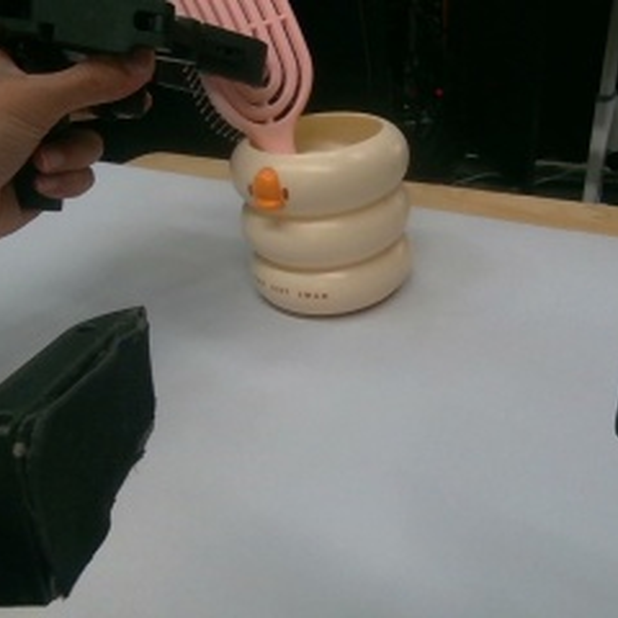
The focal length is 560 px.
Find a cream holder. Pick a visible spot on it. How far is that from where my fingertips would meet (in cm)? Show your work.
Where the fingertips would meet: pixel (372, 341), depth ~ 11.2 cm
Cream holder: pixel (328, 199), depth ~ 29.0 cm
Forward = object depth - fingertip depth = 29.0 - 11.2 = 17.8 cm
Right of the fingertips ~ -0.9 cm
Down from the fingertips ~ -6.3 cm
Distance = sqrt(forward**2 + right**2 + down**2) = sqrt(17.8**2 + (-0.9)**2 + (-6.3)**2) = 18.9 cm
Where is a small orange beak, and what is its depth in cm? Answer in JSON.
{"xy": [266, 191], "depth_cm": 28.9}
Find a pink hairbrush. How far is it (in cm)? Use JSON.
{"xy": [258, 109], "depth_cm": 30.7}
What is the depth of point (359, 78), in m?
1.519
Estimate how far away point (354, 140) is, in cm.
34.8
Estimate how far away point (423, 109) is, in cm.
195.0
